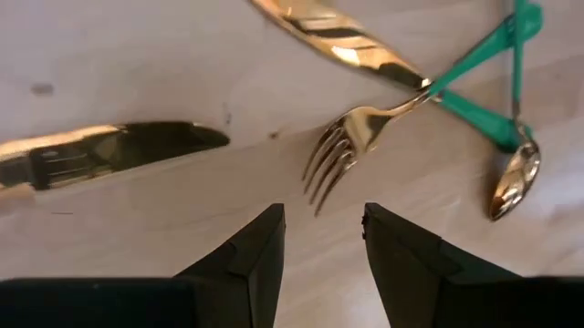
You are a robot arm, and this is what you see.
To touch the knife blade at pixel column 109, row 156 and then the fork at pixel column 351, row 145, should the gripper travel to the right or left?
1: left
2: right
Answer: 2
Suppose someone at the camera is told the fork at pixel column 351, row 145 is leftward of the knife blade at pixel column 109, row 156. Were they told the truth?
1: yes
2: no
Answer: 2
